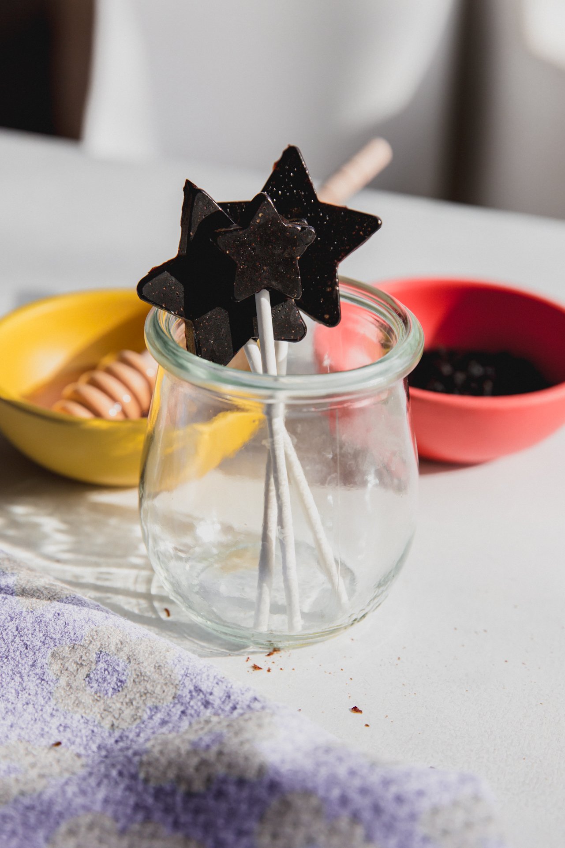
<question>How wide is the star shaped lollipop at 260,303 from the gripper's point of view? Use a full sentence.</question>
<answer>The true width of the star shaped lollipop at 260,303 is 5.6 centimeters.</answer>
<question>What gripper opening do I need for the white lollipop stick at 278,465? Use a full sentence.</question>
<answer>The white lollipop stick at 278,465 measures 0.4 centimeters across.</answer>
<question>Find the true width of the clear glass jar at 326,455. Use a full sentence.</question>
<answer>Side to side, the width of the clear glass jar at 326,455 is about 8.7 centimeters.</answer>
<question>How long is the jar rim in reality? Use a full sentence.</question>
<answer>The estimated length of the jar rim is 7.3 centimeters.</answer>
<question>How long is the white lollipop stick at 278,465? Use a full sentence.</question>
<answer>The overall length of the white lollipop stick at 278,465 works out to 10.0 centimeters.</answer>
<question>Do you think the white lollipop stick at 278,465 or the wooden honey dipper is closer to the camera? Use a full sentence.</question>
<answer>Of the wooden honey dipper and the white lollipop stick at 278,465, the one nearer the lens is the white lollipop stick.</answer>
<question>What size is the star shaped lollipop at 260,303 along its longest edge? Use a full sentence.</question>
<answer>The length of the star shaped lollipop at 260,303 is about 13.7 centimeters.</answer>
